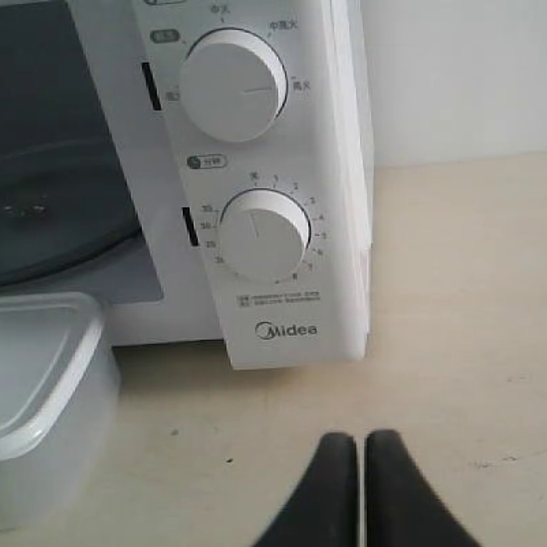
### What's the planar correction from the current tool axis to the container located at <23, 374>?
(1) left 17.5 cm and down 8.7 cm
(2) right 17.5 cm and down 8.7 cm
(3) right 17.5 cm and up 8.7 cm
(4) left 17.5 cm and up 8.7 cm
(1) left 17.5 cm and down 8.7 cm

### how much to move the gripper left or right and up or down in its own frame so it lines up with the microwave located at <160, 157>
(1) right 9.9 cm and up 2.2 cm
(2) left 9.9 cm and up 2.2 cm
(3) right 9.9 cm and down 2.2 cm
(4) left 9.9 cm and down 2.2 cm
(2) left 9.9 cm and up 2.2 cm

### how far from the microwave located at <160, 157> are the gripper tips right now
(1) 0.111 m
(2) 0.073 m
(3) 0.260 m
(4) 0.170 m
(3) 0.260 m

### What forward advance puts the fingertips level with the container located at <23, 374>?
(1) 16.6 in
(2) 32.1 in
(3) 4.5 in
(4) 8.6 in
(4) 8.6 in

